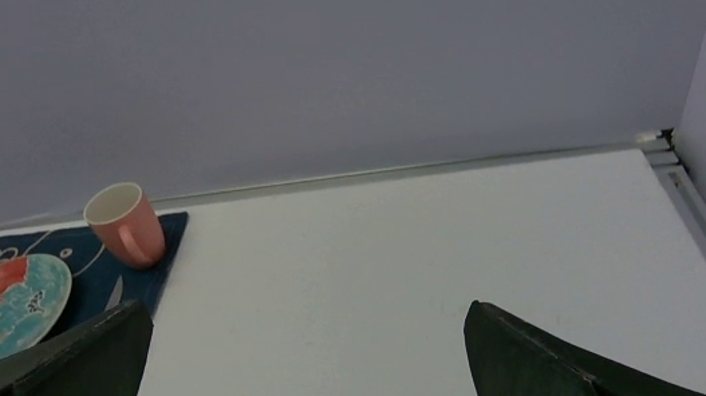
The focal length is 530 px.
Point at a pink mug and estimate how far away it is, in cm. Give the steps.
Location: (118, 213)
Opposite edges: (104, 188), (149, 266)
Apparent size = √((149 − 104)² + (266 − 188)²) = 90 px
True size ≈ 12.1 cm
Distance from the camera = focal length × true size ÷ apparent size = 530 × 12.1 ÷ 90 = 71.3 cm
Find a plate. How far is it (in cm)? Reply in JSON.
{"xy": [8, 307], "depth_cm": 73.5}
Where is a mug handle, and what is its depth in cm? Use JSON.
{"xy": [127, 240], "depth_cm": 67.9}
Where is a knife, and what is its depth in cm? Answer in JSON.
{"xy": [115, 292], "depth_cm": 71.2}
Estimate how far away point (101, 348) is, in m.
0.116
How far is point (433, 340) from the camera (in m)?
0.541
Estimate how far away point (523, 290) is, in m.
0.558
